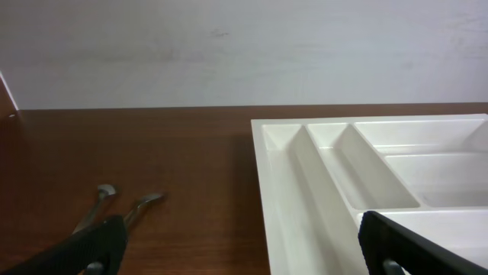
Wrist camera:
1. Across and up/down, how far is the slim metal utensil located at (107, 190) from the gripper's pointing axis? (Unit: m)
0.196 metres to the left, 0.151 metres down.
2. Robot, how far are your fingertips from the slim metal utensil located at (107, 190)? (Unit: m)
0.326 metres.
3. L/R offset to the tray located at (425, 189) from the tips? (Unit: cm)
26.3 centimetres to the right.
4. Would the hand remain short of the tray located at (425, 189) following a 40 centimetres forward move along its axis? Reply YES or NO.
NO.
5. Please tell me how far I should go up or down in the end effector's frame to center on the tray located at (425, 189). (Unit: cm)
15.2 centimetres down.
